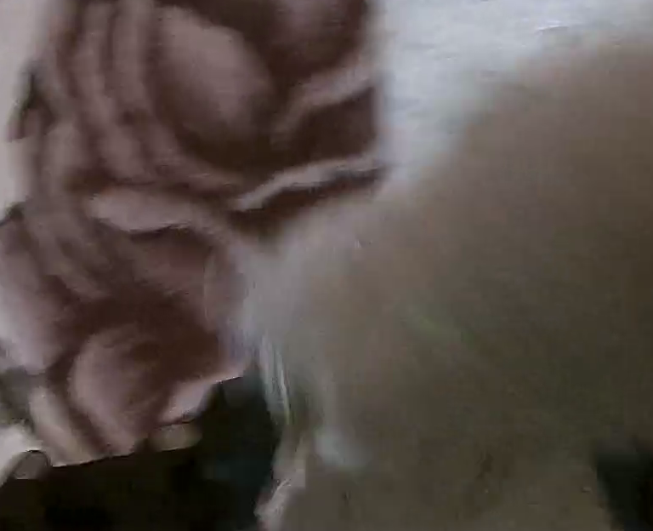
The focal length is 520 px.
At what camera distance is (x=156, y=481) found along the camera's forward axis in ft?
0.257

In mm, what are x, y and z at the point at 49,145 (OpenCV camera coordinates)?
(-94, -36, 153)

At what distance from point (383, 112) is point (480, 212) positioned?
3.3cm

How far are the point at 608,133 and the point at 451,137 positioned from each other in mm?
37

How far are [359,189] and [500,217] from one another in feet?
0.115

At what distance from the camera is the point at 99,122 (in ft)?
0.461

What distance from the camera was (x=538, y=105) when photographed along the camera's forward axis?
10.9 cm

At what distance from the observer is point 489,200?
4.57 inches

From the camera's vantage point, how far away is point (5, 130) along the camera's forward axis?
0.552 ft

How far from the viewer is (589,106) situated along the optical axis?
0.104 m

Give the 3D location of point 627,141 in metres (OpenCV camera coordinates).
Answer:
(0.068, -0.027, 0.102)

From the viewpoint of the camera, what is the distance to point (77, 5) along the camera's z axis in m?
0.141

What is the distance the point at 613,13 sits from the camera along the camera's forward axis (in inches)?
3.75

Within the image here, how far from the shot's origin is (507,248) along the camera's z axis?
0.114 meters

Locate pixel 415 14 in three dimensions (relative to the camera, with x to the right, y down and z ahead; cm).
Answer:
(1.9, -5.8, 11.1)

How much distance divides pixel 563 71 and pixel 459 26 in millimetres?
27

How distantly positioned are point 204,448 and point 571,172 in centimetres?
9.6

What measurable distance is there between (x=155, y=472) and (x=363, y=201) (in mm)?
80
